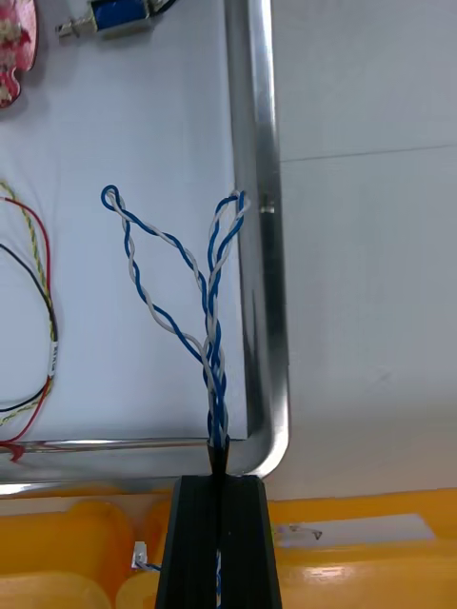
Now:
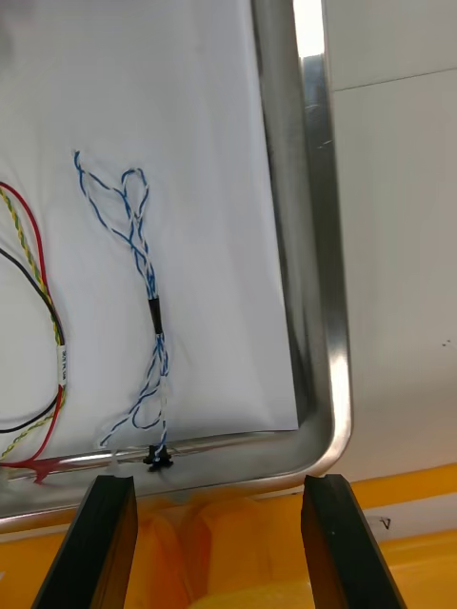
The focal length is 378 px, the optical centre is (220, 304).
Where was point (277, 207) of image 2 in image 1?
[241, 248]
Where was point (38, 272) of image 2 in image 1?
[44, 279]
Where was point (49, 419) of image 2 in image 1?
[36, 404]
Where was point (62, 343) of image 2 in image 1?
[55, 340]
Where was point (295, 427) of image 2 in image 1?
[245, 437]
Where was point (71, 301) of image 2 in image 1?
[67, 305]
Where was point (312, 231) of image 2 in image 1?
[261, 269]
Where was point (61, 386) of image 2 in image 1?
[49, 377]
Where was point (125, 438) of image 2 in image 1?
[97, 429]
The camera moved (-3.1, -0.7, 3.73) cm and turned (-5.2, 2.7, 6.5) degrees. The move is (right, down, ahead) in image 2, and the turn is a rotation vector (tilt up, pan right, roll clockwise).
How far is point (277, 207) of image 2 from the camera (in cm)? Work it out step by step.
In image 1: (241, 248)
Lens distortion: small
Without the rotation = (241, 248) rotated by (5.2, -2.7, -6.5) degrees = (215, 211)
Disparity in x = 215 - 277 = -62 px
Pixels from centre = 215 - 220 = -5 px
Depth = (focal length × move right - pixels from centre × move ahead) / disparity = (378 × (-3.1) - (-5) × 3.73) / (-62) = (-1171.8 - (-18.65)) / (-62) = -1153.15 / (-62) = 18.6 cm
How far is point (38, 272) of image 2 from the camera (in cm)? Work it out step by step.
In image 1: (44, 279)
Lens distortion: small
Without the rotation = (44, 279) rotated by (5.2, -2.7, -6.5) degrees = (17, 265)
Disparity in x = 17 - 38 = -21 px
Pixels from centre = 17 - 220 = -203 px
Depth = (focal length × move right - pixels from centre × move ahead) / disparity = (378 × (-3.1) - (-203) × 3.73) / (-21) = (-1171.8 - (-757.19)) / (-21) = -414.61 / (-21) = 19.7 cm
